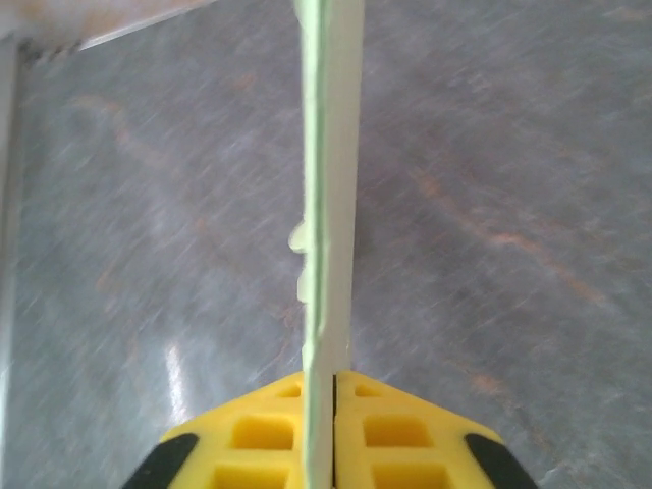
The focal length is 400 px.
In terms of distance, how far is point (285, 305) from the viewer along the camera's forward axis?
31.9 centimetres

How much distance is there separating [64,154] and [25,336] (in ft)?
0.669

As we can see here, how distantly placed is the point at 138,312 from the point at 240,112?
0.225 metres

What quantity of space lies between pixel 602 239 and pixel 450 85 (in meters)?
0.199

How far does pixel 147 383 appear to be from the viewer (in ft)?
1.011

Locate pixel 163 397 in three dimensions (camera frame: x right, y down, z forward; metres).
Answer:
(-0.127, 0.119, 0.301)

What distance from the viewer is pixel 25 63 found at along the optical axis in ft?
1.746

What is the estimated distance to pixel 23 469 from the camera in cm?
29.4

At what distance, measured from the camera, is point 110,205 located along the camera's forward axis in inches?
15.49

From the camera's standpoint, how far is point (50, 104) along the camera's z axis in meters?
0.479

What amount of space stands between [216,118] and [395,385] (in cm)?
32.0

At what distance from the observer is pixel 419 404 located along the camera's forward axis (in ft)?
0.239

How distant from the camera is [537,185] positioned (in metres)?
0.329

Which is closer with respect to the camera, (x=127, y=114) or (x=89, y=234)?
(x=89, y=234)

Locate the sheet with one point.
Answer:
(328, 183)

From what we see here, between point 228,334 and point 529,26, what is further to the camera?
point 529,26

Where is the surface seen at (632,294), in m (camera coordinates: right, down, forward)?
(0.215, 0.038, 0.280)

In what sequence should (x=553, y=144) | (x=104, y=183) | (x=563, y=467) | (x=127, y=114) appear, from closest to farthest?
(x=563, y=467), (x=553, y=144), (x=104, y=183), (x=127, y=114)
